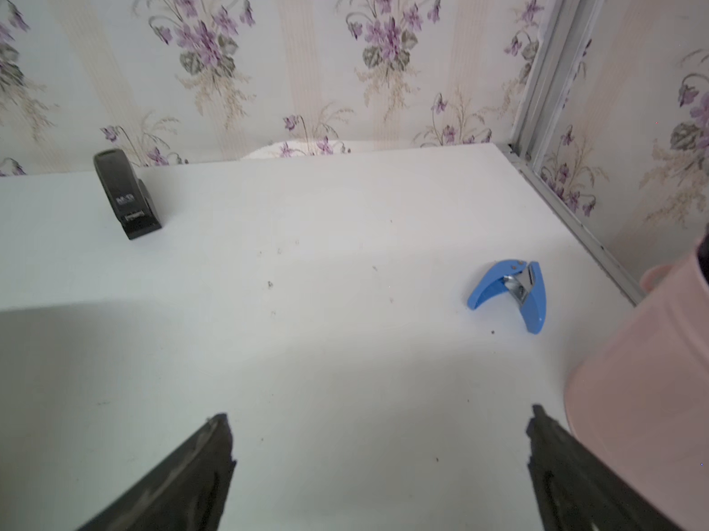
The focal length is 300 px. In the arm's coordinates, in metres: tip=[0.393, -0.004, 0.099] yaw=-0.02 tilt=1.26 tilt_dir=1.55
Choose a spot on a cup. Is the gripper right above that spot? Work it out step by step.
Cup: at (688, 401)
Spot straight below the gripper: (381, 499)
Gap right in the picture ≈ 0.122 m
Gap up in the picture ≈ 0.018 m
Picture right, in the arm's axes = (cos(yaw), sin(yaw)) = (cos(-0.02), sin(-0.02)) = (1.000, -0.020)
Picture up, in the arm's axes = (-sin(yaw), cos(yaw)) = (0.020, 1.000)
Move = gap right * picture right + gap up * picture up = 0.122 * (1.000, -0.020) + 0.018 * (0.020, 1.000) = (0.122, 0.016) m
New position = tip + move = (0.393, -0.004) + (0.122, 0.016) = (0.515, 0.012) m
Distance to move = sqrt(0.122^2 + 0.016^2) = 0.123 m
Lined up (within 0.02 m)? 0.123 >= 0.02, so no
